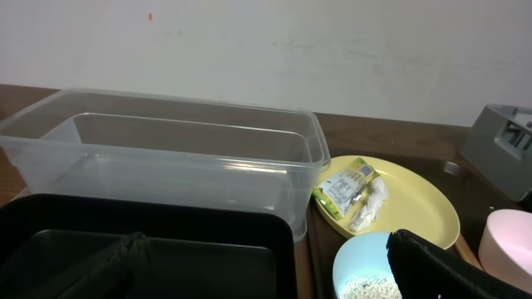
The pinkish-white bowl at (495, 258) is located 29.8cm from the end effector's fingertips.
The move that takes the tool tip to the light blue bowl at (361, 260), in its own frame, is 9.0cm right, 13.7cm down and 11.6cm forward.
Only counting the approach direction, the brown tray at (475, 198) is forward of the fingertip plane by 26.0cm.
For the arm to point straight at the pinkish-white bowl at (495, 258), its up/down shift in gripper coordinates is 14.4cm down.
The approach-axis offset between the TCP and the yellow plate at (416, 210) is 21.7cm.
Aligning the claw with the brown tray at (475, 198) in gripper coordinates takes 31.3cm right and 17.0cm down.
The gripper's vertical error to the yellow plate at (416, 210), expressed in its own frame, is 15.9cm down.
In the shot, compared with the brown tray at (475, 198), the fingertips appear lower.
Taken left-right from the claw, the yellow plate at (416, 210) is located 20.0cm right.
